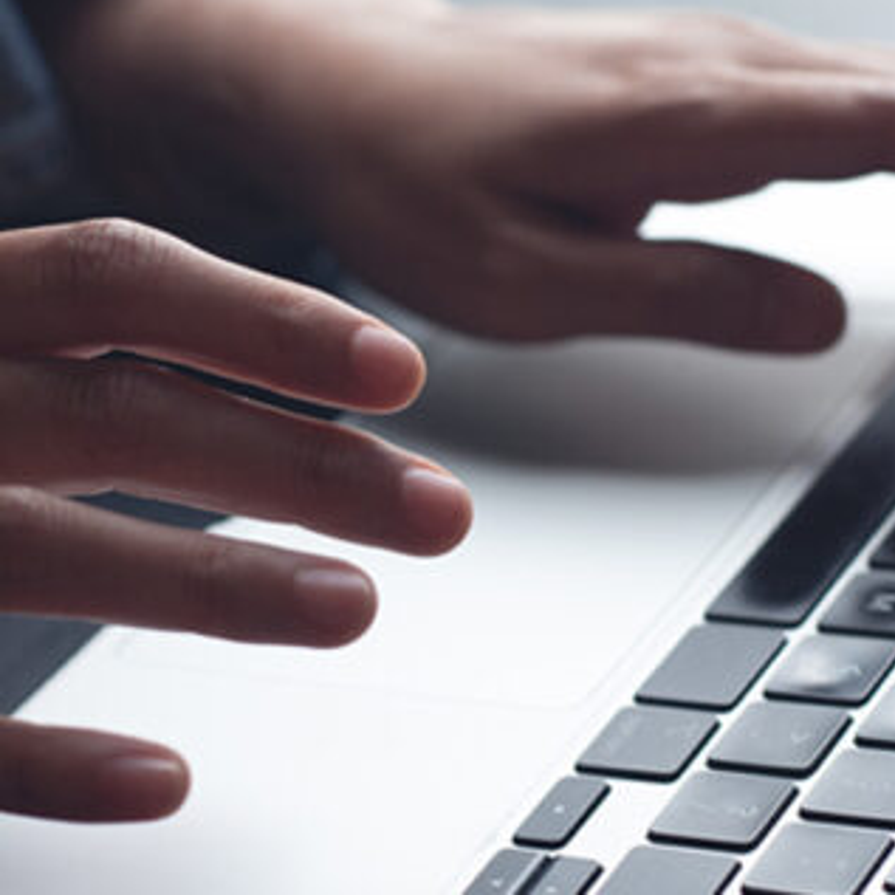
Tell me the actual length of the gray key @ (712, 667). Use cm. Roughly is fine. Roughly 2cm at its longest.
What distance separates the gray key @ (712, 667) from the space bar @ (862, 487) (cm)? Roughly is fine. Close to 5cm.
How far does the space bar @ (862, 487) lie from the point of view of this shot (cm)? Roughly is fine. The depth is 42cm.
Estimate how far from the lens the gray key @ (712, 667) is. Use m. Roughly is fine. About 0.38m.
